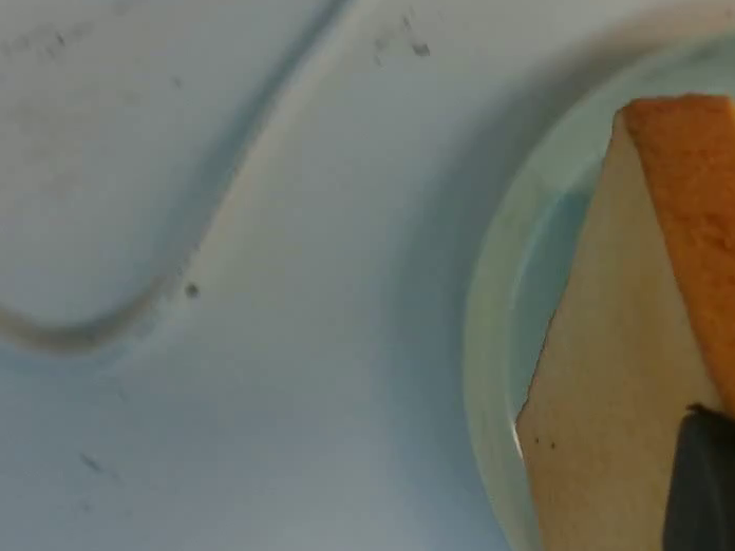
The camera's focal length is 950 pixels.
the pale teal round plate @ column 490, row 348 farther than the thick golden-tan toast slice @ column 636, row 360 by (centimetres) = 15
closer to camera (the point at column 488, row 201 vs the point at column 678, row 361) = point at column 678, row 361
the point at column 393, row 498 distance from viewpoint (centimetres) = 29
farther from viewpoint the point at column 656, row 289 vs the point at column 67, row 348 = point at column 67, row 348
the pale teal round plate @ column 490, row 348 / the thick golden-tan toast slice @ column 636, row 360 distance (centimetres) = 15
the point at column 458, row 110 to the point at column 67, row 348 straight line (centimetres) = 14
